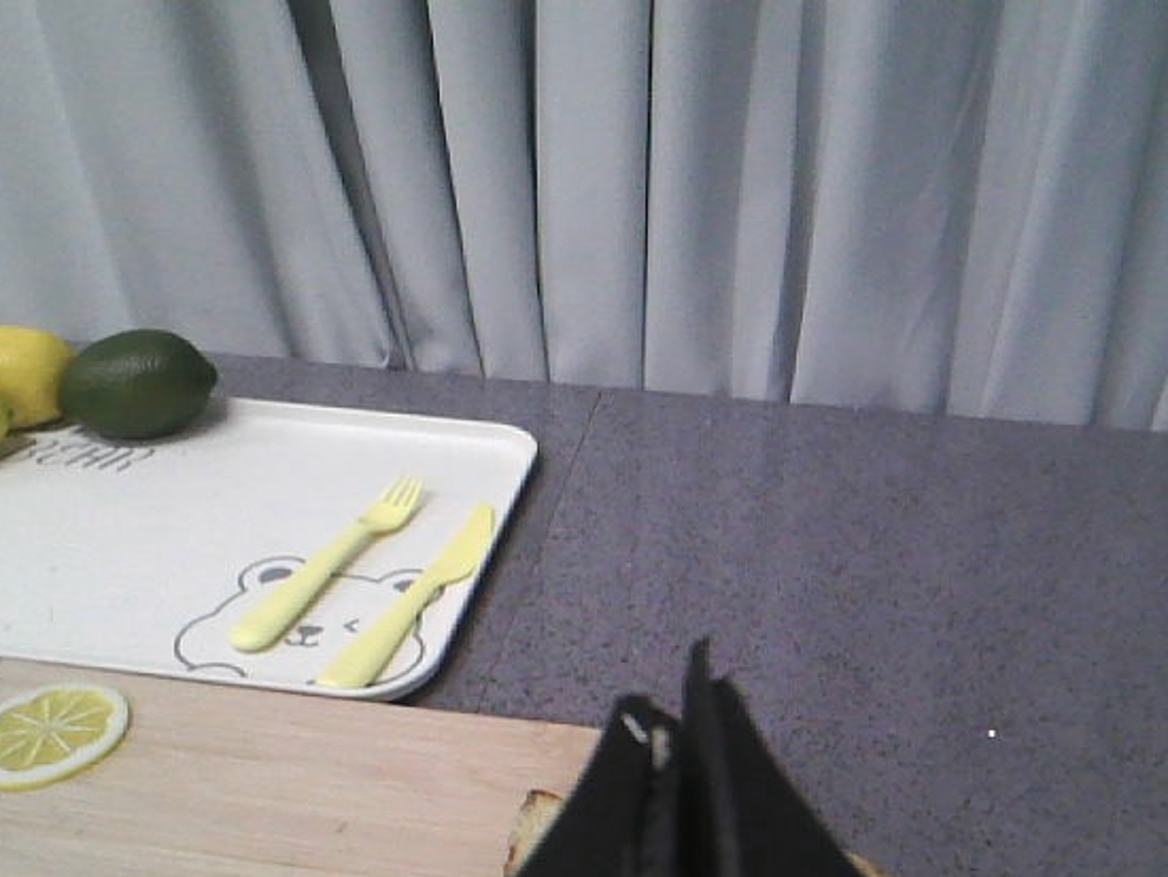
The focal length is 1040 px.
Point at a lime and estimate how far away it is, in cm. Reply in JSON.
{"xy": [139, 383], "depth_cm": 62.7}
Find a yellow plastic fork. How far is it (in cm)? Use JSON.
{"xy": [389, 514], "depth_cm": 58.9}
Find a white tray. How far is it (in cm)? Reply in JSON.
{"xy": [128, 553], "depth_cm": 55.5}
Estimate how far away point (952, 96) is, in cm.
65.4
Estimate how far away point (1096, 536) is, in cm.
62.3
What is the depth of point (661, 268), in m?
0.714
